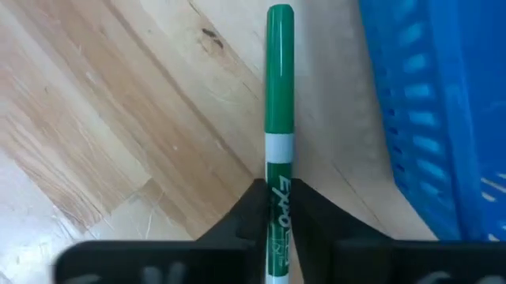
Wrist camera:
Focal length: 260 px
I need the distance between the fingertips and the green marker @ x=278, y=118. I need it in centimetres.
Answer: 3.0 centimeters.
